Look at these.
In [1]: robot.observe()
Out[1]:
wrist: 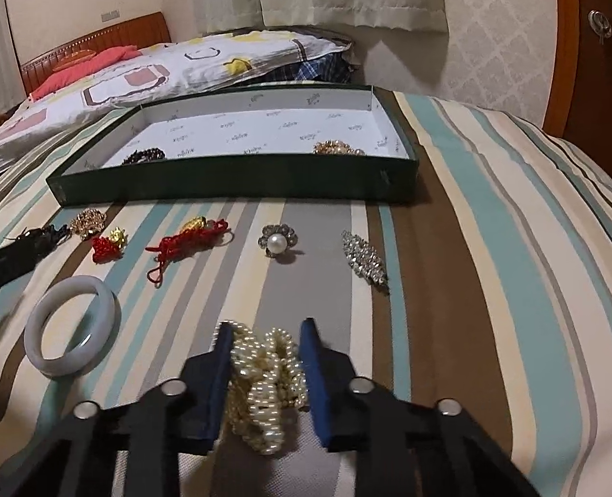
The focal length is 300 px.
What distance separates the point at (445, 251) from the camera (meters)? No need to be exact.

0.17 metres.

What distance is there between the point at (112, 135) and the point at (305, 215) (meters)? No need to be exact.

0.29 metres.

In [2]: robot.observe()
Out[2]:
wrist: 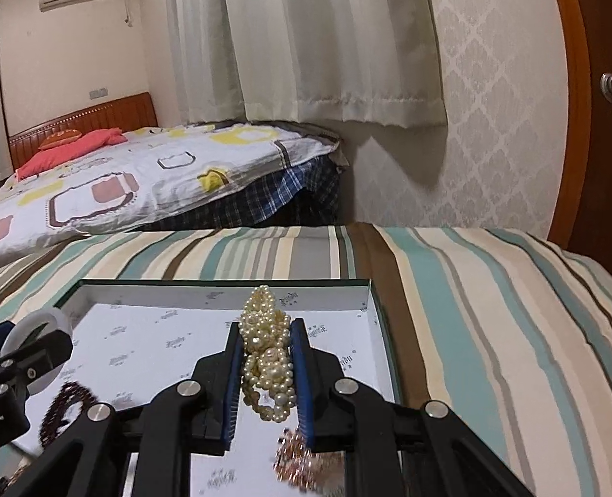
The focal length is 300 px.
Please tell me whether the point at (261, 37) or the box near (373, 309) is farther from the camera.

The point at (261, 37).

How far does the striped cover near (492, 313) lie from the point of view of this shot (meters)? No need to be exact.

0.26 metres.

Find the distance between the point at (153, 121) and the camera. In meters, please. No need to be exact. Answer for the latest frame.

2.28 metres.

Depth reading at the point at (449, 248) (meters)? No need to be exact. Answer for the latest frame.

0.37 metres.

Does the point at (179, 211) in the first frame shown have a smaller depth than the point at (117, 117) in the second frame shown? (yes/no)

Yes.

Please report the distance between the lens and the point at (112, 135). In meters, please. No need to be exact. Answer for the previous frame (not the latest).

0.30 metres.

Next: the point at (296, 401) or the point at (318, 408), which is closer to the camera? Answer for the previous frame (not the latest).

The point at (318, 408).

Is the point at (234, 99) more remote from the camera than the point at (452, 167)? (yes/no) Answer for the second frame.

Yes.

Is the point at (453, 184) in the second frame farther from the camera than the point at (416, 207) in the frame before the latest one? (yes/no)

Yes.

